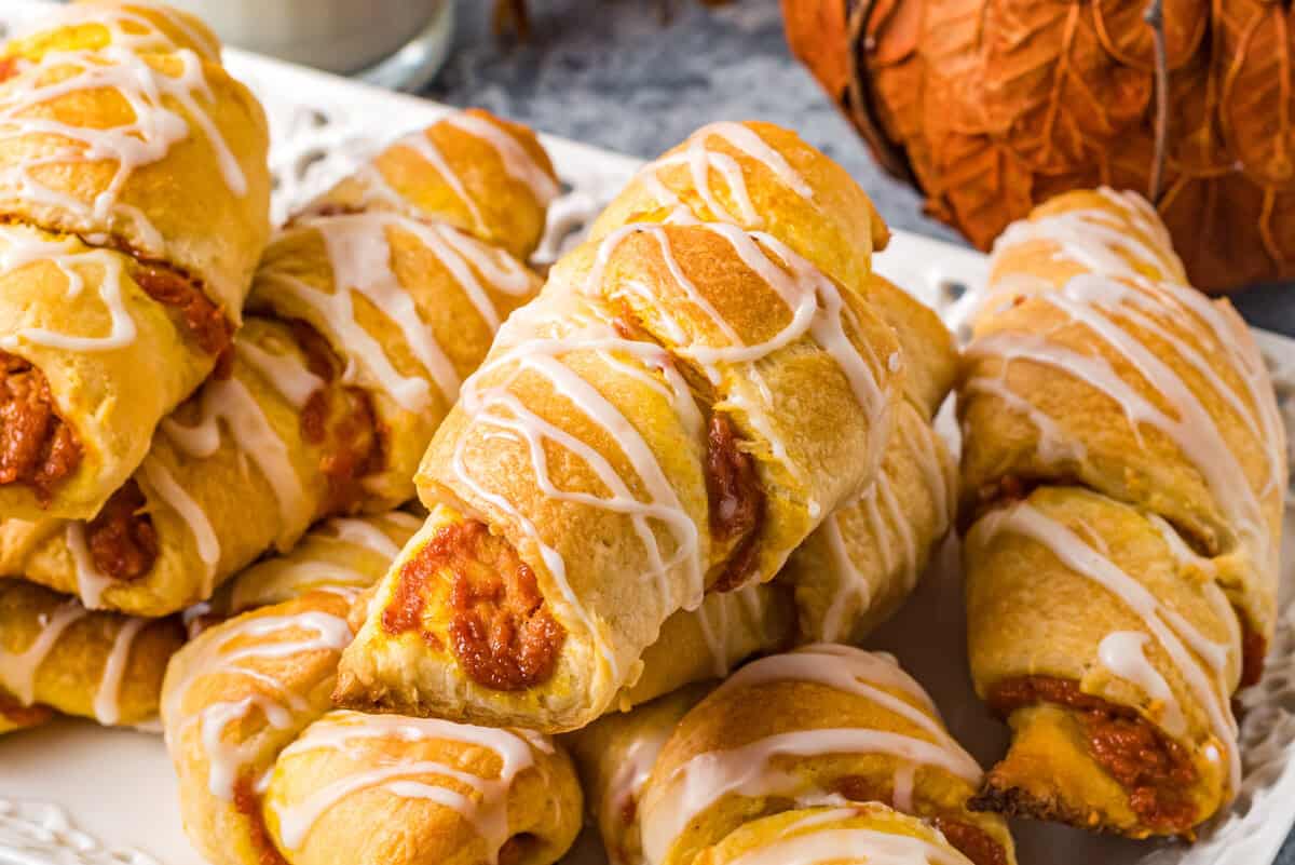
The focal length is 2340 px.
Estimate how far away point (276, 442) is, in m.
0.37
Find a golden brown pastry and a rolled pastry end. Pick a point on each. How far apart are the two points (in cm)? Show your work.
Golden brown pastry: at (1114, 521), depth ≈ 36.3 cm
Rolled pastry end: at (461, 632), depth ≈ 30.3 cm
Offset in the image plane ≈ 9.7 cm
Depth offset = 36.3 − 30.3 = 6.0 cm
Distance = √(offset in the image plane² + depth offset²) = √(9.7² + 6.0²) = 11.4 cm
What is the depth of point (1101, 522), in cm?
36.3
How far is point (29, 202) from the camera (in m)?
0.35
